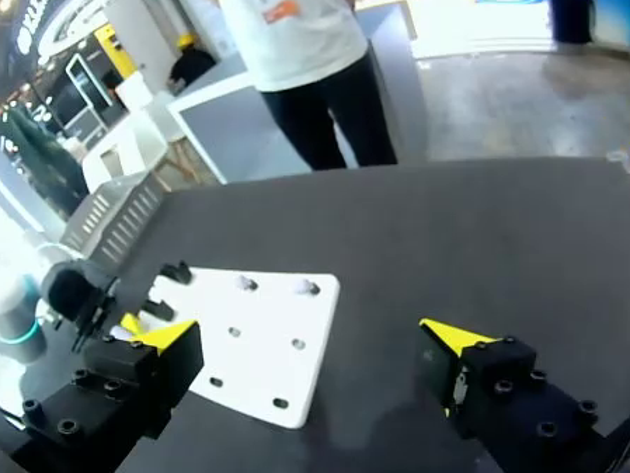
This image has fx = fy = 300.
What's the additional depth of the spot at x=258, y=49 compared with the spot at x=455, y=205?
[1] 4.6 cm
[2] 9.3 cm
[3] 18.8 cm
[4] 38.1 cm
4
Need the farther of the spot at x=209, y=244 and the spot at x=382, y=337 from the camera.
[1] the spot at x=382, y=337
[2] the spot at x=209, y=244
2
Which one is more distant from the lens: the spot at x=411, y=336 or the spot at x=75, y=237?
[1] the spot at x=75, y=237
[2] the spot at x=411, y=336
1
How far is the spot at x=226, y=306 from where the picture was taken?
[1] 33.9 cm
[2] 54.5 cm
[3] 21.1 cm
1
